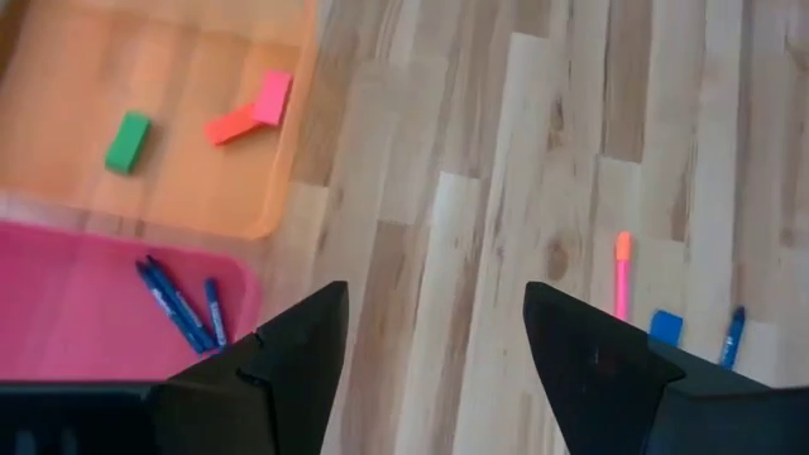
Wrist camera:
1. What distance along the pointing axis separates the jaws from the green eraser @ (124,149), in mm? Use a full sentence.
The fingertips would draw even with the green eraser @ (124,149) after a forward move of 220 millimeters.
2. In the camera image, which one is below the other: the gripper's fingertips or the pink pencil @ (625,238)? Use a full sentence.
In the camera image, the gripper's fingertips are below the pink pencil @ (625,238).
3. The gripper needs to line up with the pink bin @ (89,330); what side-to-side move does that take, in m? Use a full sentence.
Lining my fingers up with the pink bin @ (89,330) takes a sideways move of 0.248 meters to the left.
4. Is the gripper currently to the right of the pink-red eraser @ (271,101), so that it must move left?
Yes.
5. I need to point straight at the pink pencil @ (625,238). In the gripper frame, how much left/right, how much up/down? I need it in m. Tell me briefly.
You'd move 0.172 meters to the right and 0.067 meters down.
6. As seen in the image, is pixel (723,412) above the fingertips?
No.
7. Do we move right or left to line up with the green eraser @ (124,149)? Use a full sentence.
To line up with the green eraser @ (124,149), the gripper must shift left.
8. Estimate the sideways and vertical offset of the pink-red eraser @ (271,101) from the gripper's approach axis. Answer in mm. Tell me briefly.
You'd move 120 millimeters to the left and 42 millimeters up.
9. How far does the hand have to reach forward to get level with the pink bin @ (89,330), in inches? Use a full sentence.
Ignoring sideways offset, the pink bin @ (89,330) is ahead of the fingertips along the gripper's pointing direction by 6.4 inches.
